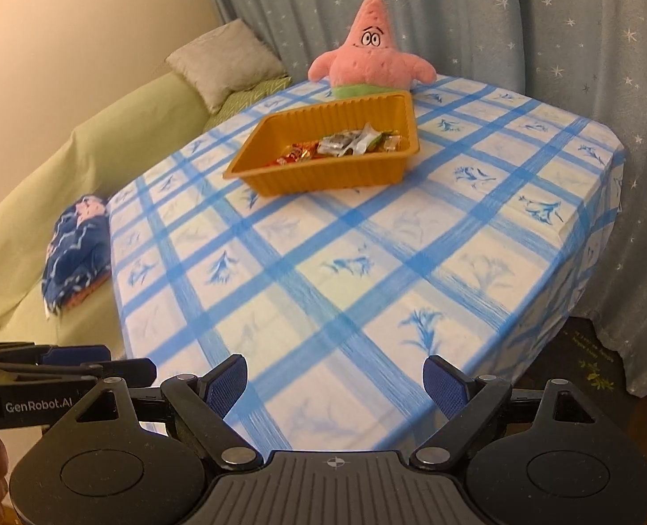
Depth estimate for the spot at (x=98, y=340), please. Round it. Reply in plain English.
106 cm or so.

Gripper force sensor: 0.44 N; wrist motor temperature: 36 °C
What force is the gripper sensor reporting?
The gripper force sensor reports 0.44 N.

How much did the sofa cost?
I can't tell the sofa's price from a photo.

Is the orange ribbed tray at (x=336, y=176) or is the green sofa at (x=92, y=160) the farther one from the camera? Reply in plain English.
The farther one is the green sofa.

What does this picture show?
A gripper faces a table with a blue and white checked tablecloth, on which sit a tray of small wrapped items and a pink starfish plush, with a green sofa and curtains behind.

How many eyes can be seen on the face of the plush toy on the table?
Two eyes can be seen on its face.

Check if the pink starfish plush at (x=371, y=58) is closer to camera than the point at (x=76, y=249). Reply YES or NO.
YES

